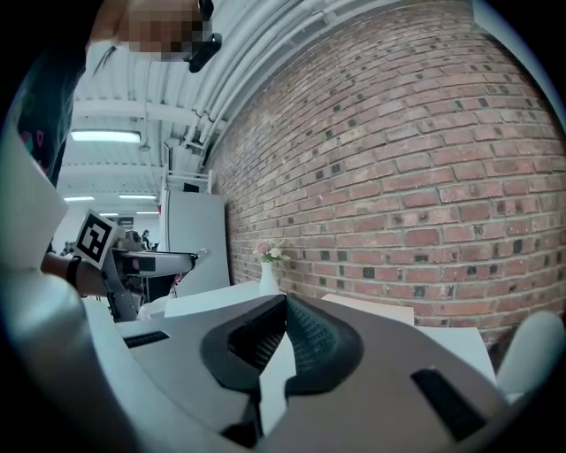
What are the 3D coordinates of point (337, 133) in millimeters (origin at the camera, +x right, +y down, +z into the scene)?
(236, -424, 508)

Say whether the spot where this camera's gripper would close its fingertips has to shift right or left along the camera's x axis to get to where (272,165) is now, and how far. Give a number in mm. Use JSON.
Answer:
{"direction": "left", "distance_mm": 71}

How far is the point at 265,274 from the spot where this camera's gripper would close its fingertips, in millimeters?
605

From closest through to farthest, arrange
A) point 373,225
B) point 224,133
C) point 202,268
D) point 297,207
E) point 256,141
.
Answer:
point 373,225
point 297,207
point 256,141
point 202,268
point 224,133

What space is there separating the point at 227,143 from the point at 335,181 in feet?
5.29

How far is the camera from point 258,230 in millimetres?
949

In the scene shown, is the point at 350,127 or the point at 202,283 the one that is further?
the point at 202,283

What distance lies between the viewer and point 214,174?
1.83 meters

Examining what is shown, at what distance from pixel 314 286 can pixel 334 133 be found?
0.72m

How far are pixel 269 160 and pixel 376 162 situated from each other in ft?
2.17

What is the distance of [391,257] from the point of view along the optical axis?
386mm

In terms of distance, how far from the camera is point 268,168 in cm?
86.3

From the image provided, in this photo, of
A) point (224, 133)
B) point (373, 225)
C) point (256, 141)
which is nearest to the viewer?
point (373, 225)

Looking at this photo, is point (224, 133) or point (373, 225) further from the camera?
point (224, 133)

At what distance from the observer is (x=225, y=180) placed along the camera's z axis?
1.45 metres

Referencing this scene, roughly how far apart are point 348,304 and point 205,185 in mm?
2144

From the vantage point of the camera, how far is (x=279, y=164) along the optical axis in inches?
30.88

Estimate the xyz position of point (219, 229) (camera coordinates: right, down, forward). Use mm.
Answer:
(-624, 20, 1215)

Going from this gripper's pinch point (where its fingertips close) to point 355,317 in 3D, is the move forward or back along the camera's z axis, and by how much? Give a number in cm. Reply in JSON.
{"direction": "back", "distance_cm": 4.4}

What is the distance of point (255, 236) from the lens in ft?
3.22

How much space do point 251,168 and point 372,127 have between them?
34.58 inches

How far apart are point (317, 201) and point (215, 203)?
102.5 centimetres

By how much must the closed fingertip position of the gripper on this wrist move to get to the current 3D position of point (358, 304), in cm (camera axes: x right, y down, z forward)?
(28.0, 23.3, 31.4)

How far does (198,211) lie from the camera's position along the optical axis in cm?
108.1

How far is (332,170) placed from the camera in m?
0.54

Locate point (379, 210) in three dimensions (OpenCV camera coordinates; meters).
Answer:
(0.335, -0.061, 0.414)
